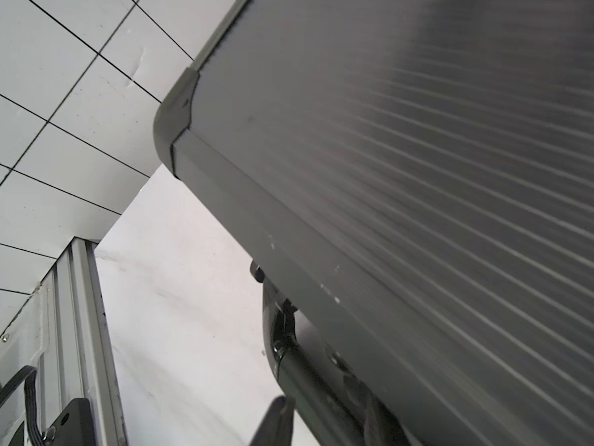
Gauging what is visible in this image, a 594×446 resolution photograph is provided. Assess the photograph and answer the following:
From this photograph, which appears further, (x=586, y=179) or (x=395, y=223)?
(x=395, y=223)

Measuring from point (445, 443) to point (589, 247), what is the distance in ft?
0.161

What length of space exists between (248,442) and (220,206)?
5.69 inches

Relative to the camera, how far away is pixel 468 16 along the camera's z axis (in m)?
0.093

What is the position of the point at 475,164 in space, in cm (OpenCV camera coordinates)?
(4.4, -1.4, 7.8)

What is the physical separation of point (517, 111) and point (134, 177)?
1.488ft

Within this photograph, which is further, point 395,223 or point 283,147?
point 283,147

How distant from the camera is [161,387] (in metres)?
0.265

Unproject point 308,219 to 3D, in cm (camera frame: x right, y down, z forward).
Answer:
(0.4, -0.1, 10.2)

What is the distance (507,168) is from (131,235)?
0.388m

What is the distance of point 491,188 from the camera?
0.244 ft

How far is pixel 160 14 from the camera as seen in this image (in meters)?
0.378

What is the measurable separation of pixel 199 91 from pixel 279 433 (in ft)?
0.450

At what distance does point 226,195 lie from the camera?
4.87 inches

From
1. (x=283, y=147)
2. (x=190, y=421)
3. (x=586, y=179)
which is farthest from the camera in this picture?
(x=190, y=421)

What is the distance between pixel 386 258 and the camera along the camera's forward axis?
0.085 meters

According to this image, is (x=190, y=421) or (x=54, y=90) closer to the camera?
(x=190, y=421)

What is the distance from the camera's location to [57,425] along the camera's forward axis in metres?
0.303

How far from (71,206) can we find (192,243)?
215 mm

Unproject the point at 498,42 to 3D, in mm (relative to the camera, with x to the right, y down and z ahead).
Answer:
(55, -46, 85)

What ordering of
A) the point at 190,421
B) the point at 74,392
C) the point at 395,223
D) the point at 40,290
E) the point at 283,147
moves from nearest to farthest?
1. the point at 395,223
2. the point at 283,147
3. the point at 190,421
4. the point at 74,392
5. the point at 40,290

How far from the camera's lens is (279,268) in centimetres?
10.7

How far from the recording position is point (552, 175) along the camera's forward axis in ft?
0.224
